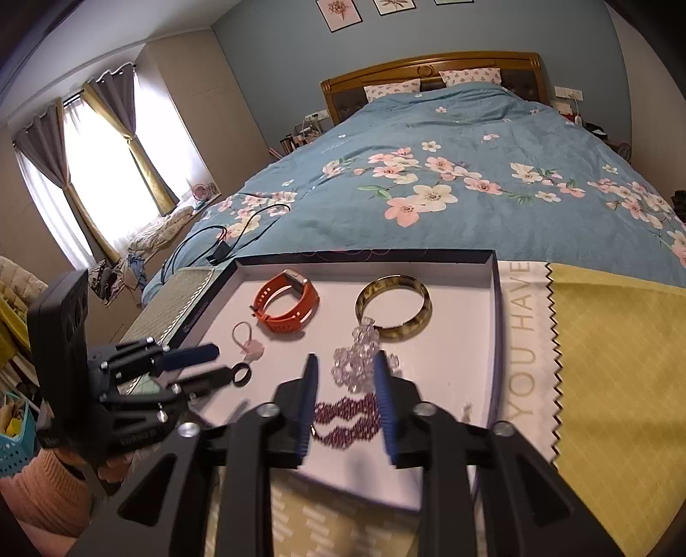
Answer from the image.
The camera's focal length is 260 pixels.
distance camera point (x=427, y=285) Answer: around 221 millimetres
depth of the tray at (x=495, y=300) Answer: around 165 millimetres
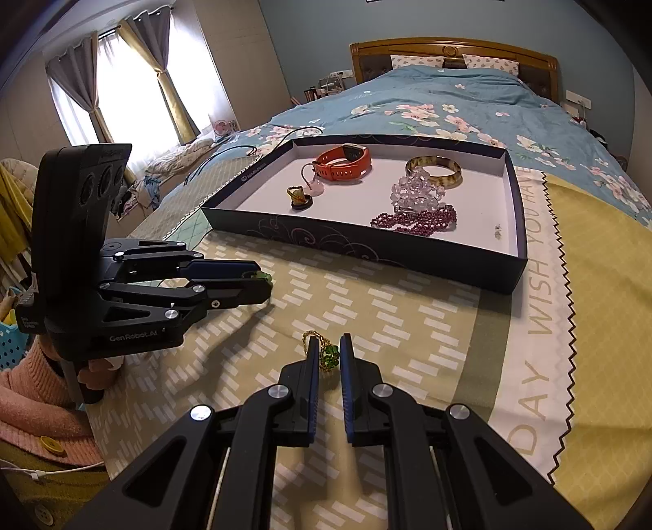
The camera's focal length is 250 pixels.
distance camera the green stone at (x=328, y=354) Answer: around 129 millimetres
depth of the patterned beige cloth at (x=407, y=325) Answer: around 137 millimetres
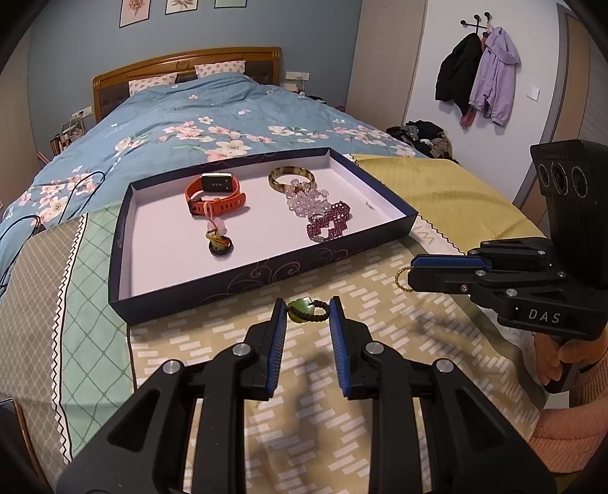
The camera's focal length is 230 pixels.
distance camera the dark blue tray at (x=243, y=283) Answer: around 169 millimetres
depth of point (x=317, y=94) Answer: around 2182 millimetres
